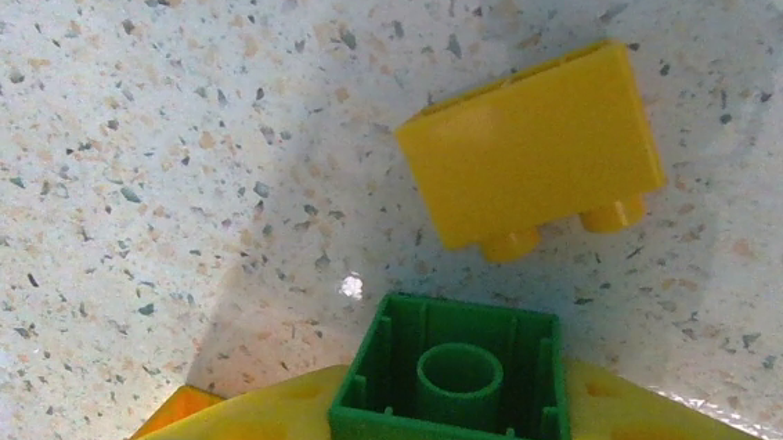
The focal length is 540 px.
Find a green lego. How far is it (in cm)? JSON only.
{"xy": [450, 411], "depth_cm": 7.6}
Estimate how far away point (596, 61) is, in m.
0.07
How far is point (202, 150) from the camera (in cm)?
9.8
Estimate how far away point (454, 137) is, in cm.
7.2
